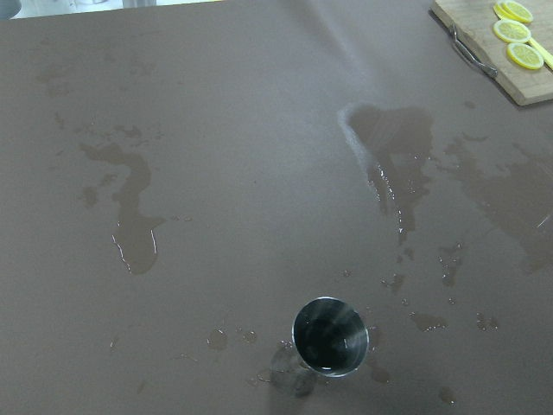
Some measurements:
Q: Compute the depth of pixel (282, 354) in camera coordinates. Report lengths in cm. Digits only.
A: 34.6
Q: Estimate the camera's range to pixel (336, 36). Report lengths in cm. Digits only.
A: 59.8
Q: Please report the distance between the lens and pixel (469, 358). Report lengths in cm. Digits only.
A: 37.3
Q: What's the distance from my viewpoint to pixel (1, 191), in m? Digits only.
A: 0.379
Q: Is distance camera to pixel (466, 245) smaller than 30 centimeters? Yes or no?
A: no
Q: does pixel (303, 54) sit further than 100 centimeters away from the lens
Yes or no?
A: no
